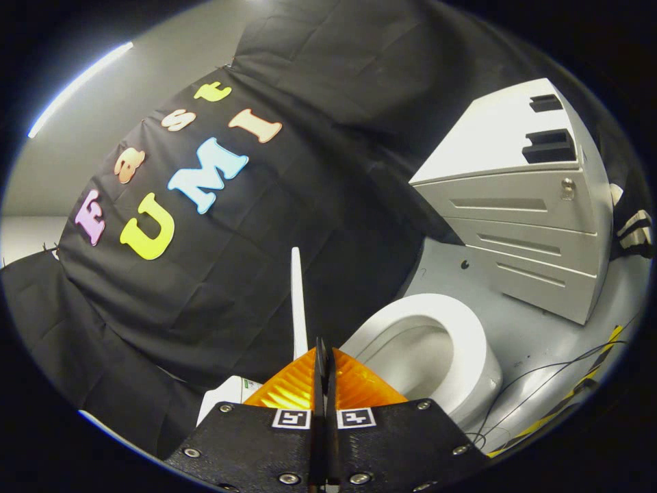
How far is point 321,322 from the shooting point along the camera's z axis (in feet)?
3.193

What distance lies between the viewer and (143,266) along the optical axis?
0.759m

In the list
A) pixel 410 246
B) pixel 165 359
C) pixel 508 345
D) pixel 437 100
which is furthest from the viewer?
pixel 410 246

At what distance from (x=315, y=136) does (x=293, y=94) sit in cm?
30.5

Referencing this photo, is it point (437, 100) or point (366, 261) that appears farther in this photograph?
point (366, 261)

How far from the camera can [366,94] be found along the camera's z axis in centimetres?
73.5

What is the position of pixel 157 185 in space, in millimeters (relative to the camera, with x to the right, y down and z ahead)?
(-797, -338, 785)

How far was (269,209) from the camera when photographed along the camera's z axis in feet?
3.044

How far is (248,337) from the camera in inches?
34.43

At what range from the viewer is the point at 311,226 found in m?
0.975

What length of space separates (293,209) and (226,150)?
1.543 ft

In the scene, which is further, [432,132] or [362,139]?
[362,139]

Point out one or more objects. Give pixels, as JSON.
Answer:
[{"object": "grey floor", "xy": [527, 335]}, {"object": "white drawer cabinet", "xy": [521, 205]}, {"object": "toilet lid", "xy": [297, 301]}, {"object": "open toilet seat", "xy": [469, 329]}]

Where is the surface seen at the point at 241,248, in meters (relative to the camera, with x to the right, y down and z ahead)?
(-0.362, 0.009, 0.890)

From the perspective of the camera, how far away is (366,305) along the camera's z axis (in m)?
1.046

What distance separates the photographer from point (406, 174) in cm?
102.2

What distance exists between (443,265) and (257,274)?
0.790m

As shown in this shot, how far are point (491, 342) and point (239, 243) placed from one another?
1003 millimetres
